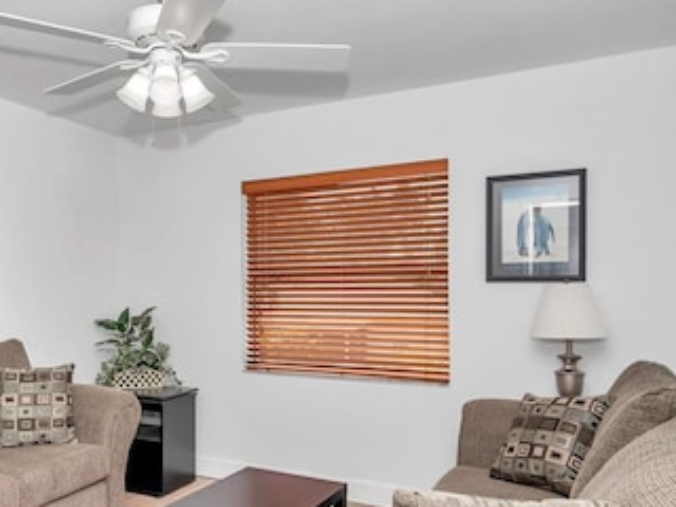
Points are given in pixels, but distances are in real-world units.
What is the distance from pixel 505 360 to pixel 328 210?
1388 millimetres

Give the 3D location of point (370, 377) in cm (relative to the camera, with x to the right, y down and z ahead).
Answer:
(18, 76, 409)

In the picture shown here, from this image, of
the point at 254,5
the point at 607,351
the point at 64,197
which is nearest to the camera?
the point at 254,5

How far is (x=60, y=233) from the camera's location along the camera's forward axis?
4.23m

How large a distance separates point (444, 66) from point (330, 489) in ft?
7.30

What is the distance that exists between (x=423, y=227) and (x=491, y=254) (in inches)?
17.0

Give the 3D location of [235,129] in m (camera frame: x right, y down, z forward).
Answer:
(-0.71, -0.83, 4.48)

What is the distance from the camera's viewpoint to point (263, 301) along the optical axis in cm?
444

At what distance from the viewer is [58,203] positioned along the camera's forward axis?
4.22 m

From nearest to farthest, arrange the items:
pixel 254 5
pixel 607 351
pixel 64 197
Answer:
1. pixel 254 5
2. pixel 607 351
3. pixel 64 197

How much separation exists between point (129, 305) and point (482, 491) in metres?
3.01

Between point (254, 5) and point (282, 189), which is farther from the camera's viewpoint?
point (282, 189)

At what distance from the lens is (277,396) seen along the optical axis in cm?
432

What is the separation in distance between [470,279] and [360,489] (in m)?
1.42

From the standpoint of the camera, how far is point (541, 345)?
3724 millimetres

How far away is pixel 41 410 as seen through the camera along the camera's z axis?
318 cm

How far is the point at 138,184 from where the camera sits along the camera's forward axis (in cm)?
476

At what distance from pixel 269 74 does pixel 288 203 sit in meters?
0.99

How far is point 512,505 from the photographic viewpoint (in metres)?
1.36

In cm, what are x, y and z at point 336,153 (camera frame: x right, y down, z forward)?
(-3, -62, 422)

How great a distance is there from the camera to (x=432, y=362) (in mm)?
3979

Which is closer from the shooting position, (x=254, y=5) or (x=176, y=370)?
(x=254, y=5)
